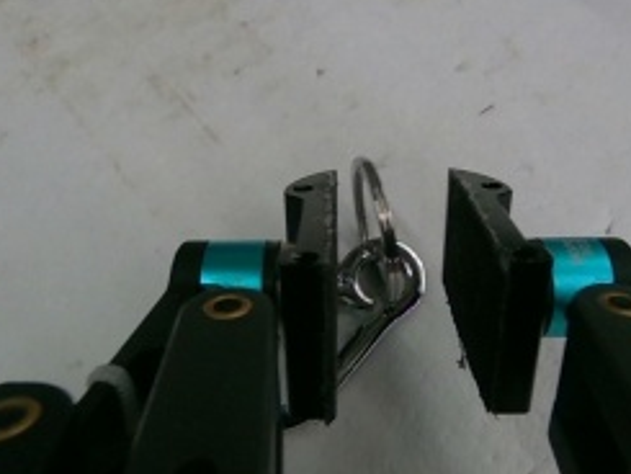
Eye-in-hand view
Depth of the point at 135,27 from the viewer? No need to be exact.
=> Estimated at 6 in.
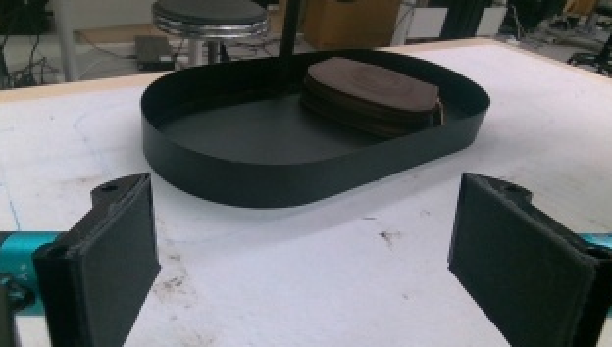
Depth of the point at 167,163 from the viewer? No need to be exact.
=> Estimated at 10 in.
